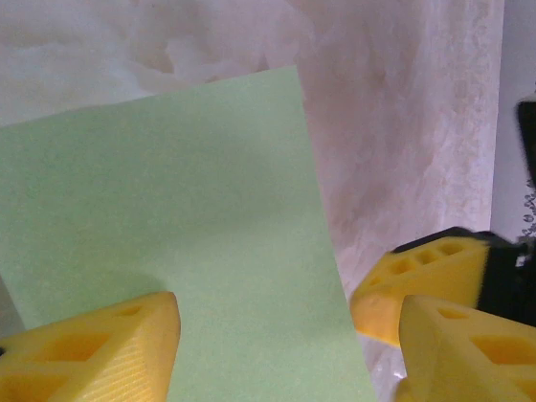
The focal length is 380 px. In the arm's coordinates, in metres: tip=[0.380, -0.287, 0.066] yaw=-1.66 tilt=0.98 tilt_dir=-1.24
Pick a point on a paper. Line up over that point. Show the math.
Paper: at (183, 193)
Going straight down, the gripper lands at: (233, 293)
Gap right in the image: about -0.011 m
Gap up in the image: about 0.029 m
Image right, in the arm's axes = (cos(yaw), sin(yaw)) = (cos(-1.66), sin(-1.66)) = (-0.089, -0.996)
Image up, in the arm's axes = (-sin(yaw), cos(yaw)) = (0.996, -0.089)
Move = gap right * image right + gap up * image up = -0.011 * (-0.089, -0.996) + 0.029 * (0.996, -0.089) = (0.030, 0.008) m
Target = tip + move = (0.380, -0.287) + (0.030, 0.008) = (0.410, -0.279) m
Length of the move = sqrt(0.030^2 + 0.008^2) = 0.031 m
Lined up before the move (within 0.02 m)? 0.031 >= 0.02, so no
